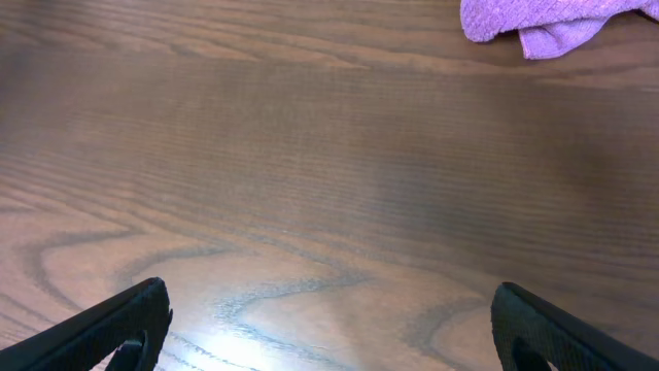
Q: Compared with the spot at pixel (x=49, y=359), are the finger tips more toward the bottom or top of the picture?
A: top
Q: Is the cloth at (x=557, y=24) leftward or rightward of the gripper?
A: right
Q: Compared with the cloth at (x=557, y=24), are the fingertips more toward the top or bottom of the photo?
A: bottom
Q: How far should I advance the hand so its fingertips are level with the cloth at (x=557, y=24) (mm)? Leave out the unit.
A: 220
